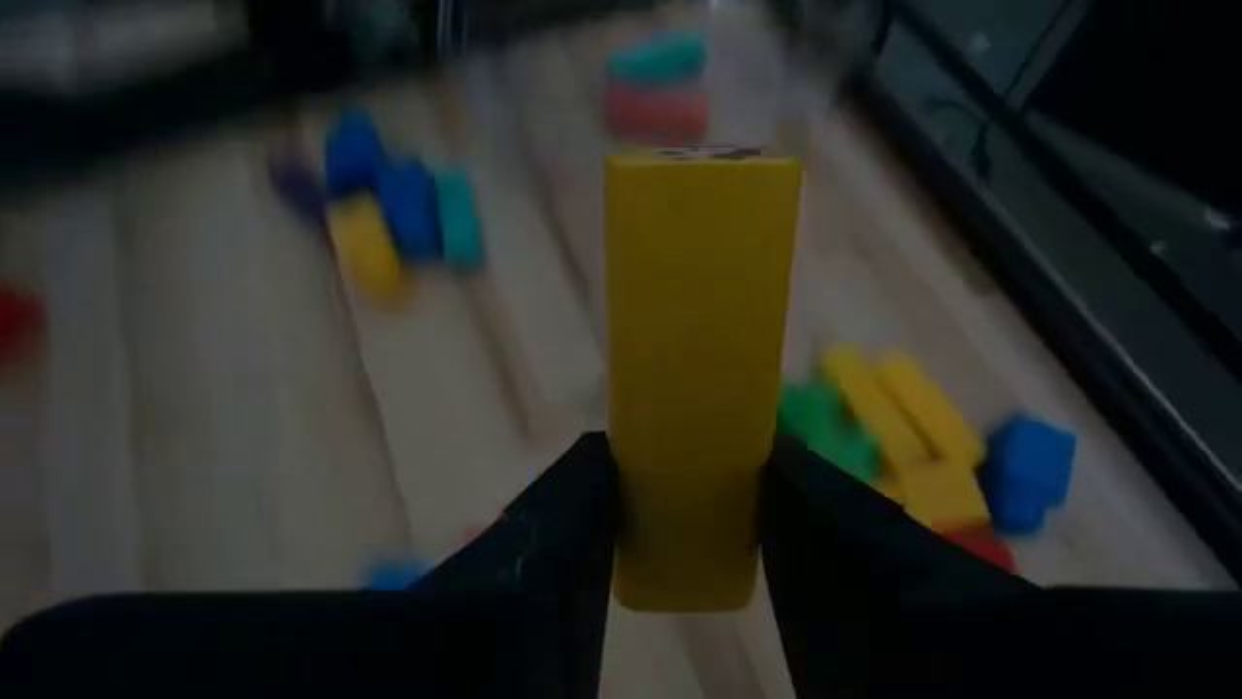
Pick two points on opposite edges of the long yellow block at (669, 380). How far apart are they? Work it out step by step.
Real span ≈ 2.3 cm
Opposite edges: (610, 380), (779, 380)
Span in pixels = 779 − 610 = 169 px
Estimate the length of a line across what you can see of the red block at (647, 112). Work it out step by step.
Real span ≈ 7.4 cm
Opposite edges: (605, 110), (706, 115)
Span in pixels = √((706 − 605)² + (115 − 110)²) = 101 px
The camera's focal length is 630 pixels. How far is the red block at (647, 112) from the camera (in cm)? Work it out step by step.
Distance from the camera = focal length × real span ÷ span in pixels = 630 × 7.4 ÷ 101 = 46.2 cm
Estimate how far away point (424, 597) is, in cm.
3.6
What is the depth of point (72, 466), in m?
0.362
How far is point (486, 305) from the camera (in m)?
0.404
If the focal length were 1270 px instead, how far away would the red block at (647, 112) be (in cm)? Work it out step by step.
Distance from the camera = focal length × real span ÷ span in pixels = 1270 × 7.4 ÷ 101 = 93.0 cm
